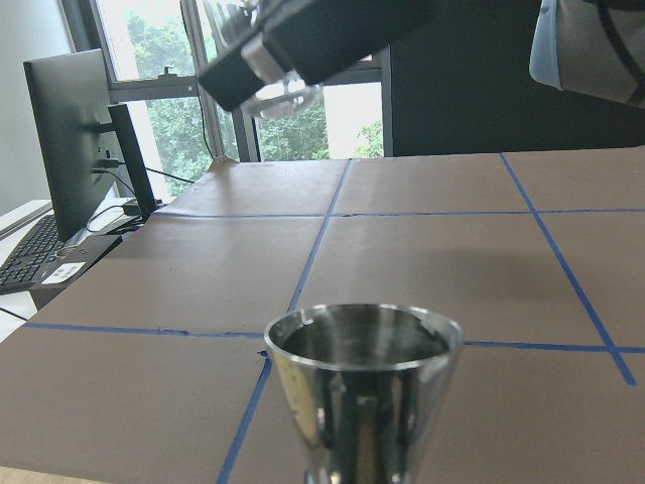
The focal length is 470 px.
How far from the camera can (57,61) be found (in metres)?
0.858

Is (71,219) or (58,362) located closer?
(58,362)

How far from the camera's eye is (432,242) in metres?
0.818

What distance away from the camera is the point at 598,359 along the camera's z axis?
52.6cm

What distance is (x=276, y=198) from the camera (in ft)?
3.576

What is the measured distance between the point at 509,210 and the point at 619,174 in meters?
0.319

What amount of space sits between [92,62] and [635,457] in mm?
1174

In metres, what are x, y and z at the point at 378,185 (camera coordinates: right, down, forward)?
(0.130, -0.141, 1.106)

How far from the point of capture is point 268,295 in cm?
71.0

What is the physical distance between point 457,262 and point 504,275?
0.250 ft

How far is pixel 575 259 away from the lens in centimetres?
72.3

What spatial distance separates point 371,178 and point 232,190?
13.65 inches

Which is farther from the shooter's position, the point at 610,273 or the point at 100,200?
the point at 100,200

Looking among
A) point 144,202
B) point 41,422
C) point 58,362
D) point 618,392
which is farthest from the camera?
point 144,202

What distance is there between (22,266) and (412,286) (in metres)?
0.899

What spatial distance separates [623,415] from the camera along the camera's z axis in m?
0.453

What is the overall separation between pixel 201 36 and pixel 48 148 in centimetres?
56.5

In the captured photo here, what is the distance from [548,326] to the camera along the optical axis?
58.7cm

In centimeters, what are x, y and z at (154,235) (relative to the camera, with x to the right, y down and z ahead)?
(-34.2, -1.9, 95.2)

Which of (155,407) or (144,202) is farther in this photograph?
(144,202)

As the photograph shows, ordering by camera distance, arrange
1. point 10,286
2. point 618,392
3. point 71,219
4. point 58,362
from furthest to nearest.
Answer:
point 10,286, point 71,219, point 58,362, point 618,392

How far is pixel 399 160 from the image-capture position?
1.264 m

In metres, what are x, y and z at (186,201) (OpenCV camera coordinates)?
(-0.326, -0.104, 1.124)
